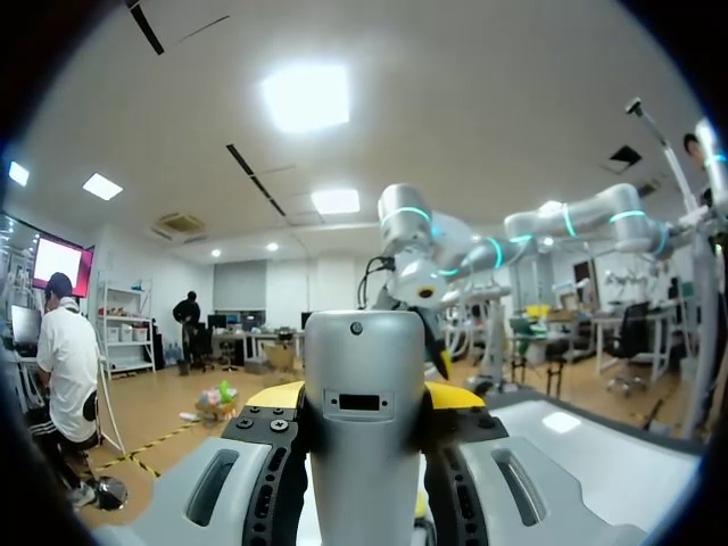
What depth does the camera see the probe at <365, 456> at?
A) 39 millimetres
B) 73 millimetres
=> B
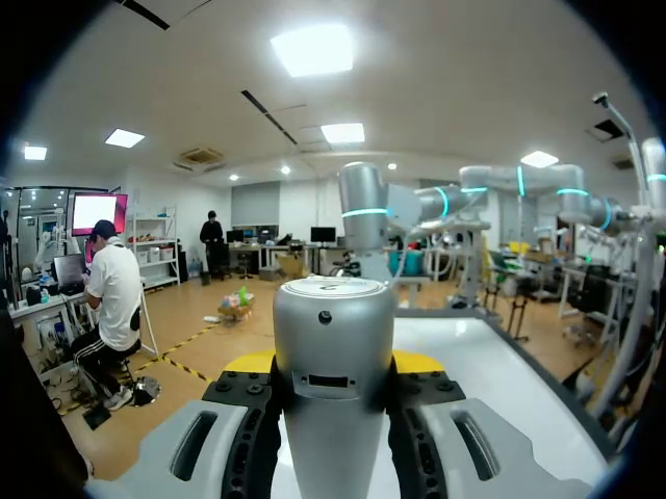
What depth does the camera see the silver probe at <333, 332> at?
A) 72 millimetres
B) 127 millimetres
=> A
